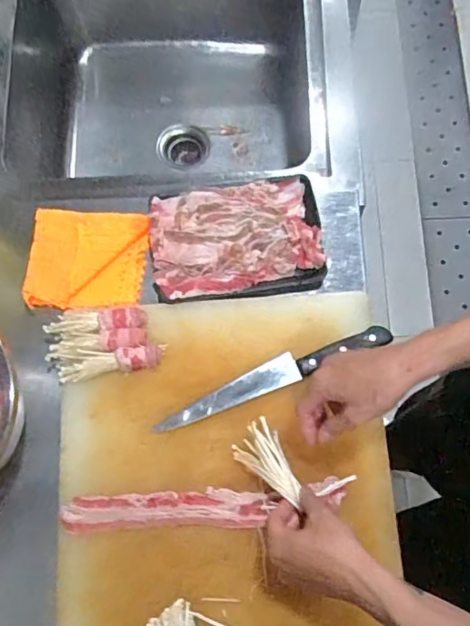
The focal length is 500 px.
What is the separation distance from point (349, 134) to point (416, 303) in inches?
21.62

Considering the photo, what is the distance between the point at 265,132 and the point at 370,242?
1.774 feet

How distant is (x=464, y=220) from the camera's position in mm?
1540

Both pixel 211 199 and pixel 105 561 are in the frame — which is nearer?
pixel 105 561

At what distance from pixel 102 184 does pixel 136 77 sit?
44.4 cm

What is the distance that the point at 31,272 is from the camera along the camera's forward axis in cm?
68.2

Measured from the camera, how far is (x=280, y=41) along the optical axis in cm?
116.4

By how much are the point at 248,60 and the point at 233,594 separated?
3.553 feet

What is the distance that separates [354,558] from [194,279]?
0.396 m

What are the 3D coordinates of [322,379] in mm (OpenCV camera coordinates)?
(87, 67, 490)

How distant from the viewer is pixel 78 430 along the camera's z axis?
605 millimetres

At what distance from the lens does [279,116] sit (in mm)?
1159

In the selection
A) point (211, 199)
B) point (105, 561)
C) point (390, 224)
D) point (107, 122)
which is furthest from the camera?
point (390, 224)

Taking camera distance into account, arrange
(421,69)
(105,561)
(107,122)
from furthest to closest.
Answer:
1. (421,69)
2. (107,122)
3. (105,561)

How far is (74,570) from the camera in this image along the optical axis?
0.560 m

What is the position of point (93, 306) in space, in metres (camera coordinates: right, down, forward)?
(-0.182, -0.004, 0.669)

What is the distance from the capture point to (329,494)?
1.832ft

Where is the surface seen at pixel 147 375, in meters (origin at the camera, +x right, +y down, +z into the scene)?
(-0.107, 0.080, 0.624)

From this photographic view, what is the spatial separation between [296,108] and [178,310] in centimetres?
69.9

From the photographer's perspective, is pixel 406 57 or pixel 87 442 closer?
pixel 87 442

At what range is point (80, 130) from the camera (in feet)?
3.778

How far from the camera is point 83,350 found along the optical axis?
626mm
